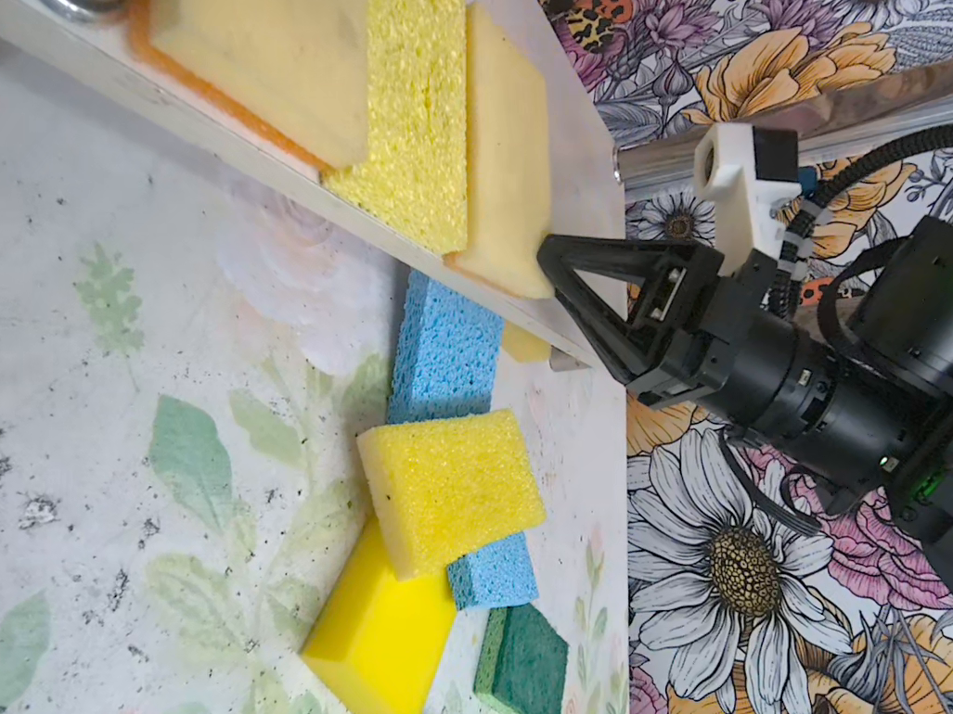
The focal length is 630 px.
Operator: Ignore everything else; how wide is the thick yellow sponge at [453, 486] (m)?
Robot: Best guess: 0.067 m.
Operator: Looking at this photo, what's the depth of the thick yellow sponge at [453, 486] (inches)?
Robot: Depth: 12.8 in.
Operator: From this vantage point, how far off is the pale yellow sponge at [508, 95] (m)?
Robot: The camera is 0.312 m from the pale yellow sponge at [508, 95].
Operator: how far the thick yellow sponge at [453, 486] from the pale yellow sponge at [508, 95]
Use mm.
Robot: About 187 mm apart.
